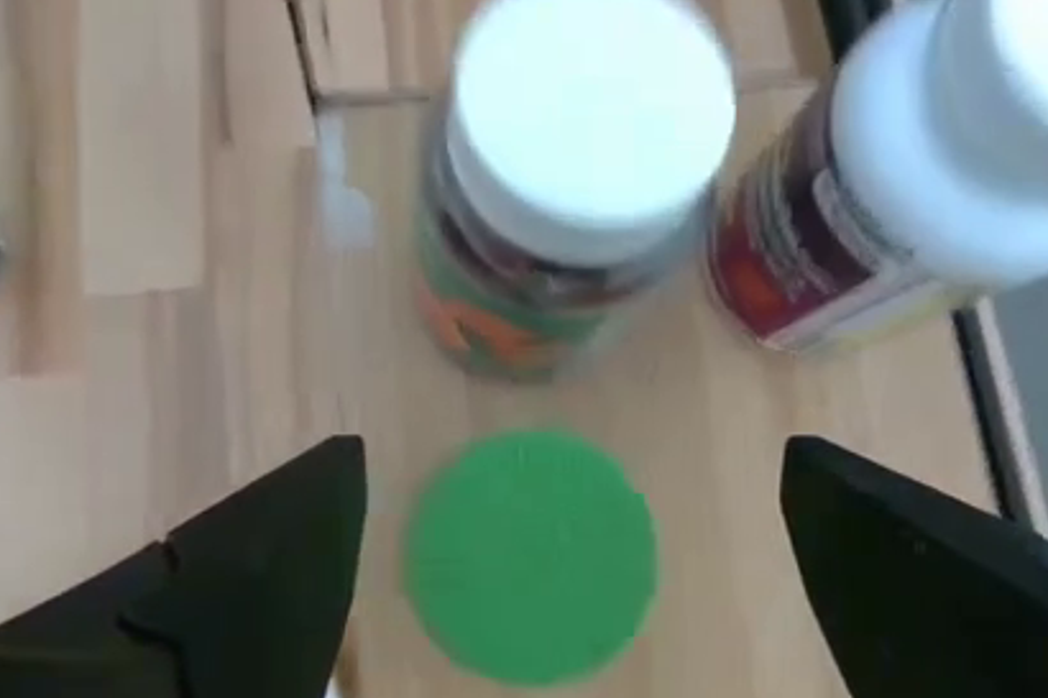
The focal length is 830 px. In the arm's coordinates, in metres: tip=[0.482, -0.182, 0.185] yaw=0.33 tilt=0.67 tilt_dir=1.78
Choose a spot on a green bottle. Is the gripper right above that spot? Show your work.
Green bottle: pixel (532, 556)
Where the gripper would land: (548, 494)
Gap right in the image ≈ -0.003 m
Gap up in the image ≈ -0.011 m
Image right, in the arm's axes = (cos(yaw), sin(yaw)) = (cos(0.33), sin(0.33)) = (0.946, 0.324)
Image up, in the arm's axes = (-sin(yaw), cos(yaw)) = (-0.324, 0.946)
Move = gap right · image right + gap up · image up = -0.003 · (0.946, 0.324) + (-0.011) · (-0.324, 0.946) = (0.001, -0.011) m
Goal = tip + move = (0.482, -0.182) + (0.001, -0.011) = (0.483, -0.193) m
Distance to move = √(0.001² + (-0.011)²) = 0.011 m
Lined up (within 0.02 m)? 0.011 < 0.02, so yes
